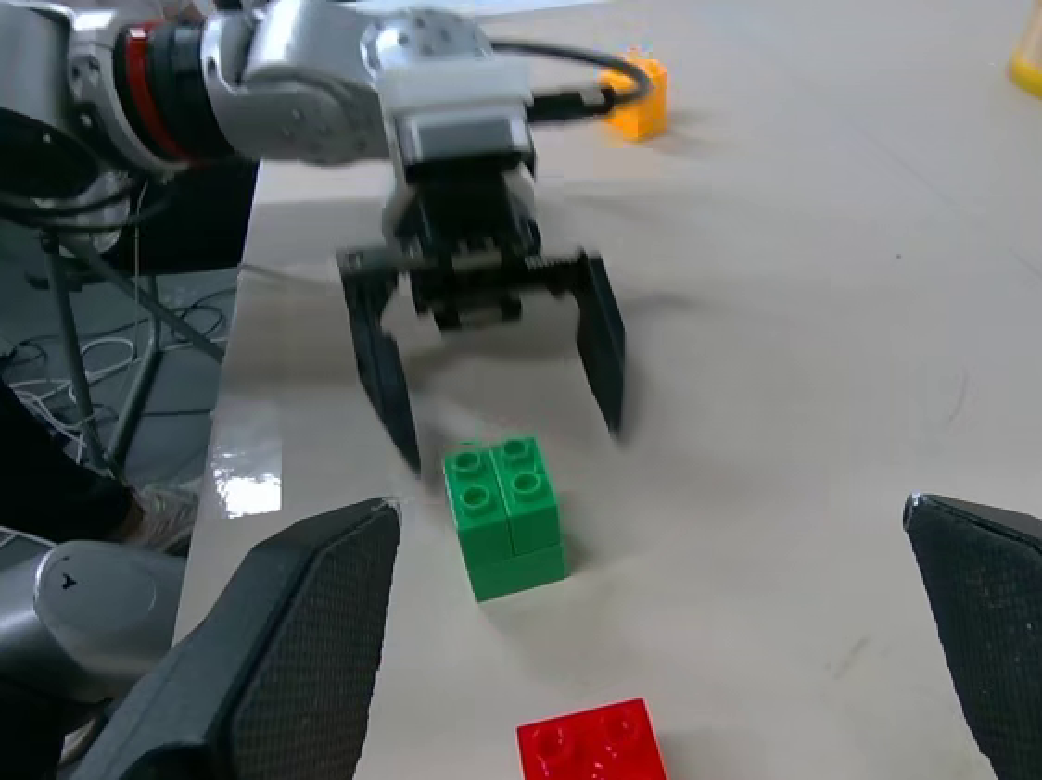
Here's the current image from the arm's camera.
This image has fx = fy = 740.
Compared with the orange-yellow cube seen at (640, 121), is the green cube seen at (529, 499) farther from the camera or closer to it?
closer

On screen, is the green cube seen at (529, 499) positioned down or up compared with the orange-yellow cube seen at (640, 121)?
down

